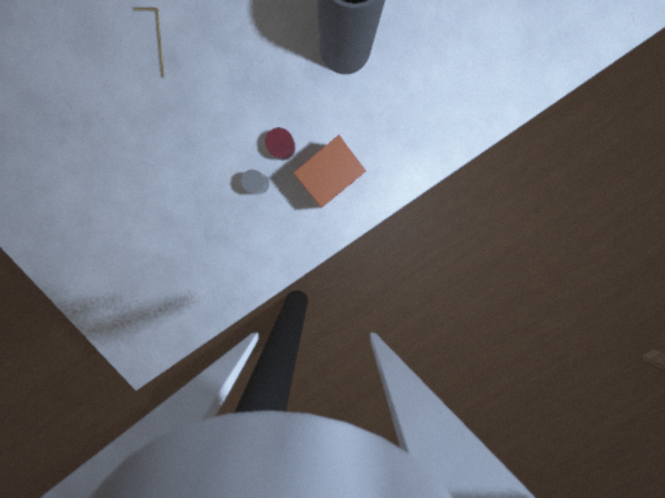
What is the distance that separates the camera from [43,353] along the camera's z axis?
1.03 m

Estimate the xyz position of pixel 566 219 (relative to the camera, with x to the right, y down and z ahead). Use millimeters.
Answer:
(926, -115, 992)

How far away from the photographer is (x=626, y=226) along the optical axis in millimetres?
1001

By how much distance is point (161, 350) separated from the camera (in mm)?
373

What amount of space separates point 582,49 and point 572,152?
34.26 inches

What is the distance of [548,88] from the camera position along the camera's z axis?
1.071 ft

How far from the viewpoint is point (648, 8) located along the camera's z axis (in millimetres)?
314

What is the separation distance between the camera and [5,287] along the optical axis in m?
0.99

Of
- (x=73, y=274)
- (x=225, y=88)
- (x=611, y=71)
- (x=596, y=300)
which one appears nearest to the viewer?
(x=225, y=88)

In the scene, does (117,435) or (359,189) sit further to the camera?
(117,435)

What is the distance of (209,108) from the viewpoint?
1.055ft

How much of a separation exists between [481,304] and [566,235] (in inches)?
16.87

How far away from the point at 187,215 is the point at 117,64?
19.9 cm

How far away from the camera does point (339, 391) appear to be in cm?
109.2

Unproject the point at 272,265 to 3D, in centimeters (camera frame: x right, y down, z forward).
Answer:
(-8.6, 2.3, 35.6)

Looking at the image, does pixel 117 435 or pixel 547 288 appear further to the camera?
pixel 117 435

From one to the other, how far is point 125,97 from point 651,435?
86.72 inches
